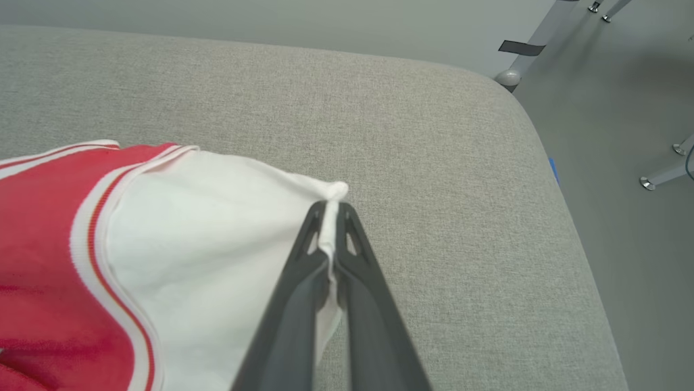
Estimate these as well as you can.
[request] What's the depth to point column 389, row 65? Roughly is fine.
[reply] It's about 35 centimeters away.
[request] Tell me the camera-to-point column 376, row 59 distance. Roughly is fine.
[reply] 36 centimeters from the camera.
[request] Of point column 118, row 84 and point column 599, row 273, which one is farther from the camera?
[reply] Point column 599, row 273.
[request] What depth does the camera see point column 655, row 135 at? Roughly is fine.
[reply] Looks like 97 centimeters.
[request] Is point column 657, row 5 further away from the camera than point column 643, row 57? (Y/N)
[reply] Y
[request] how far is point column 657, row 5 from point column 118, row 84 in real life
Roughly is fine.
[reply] It comes to 197 centimeters.
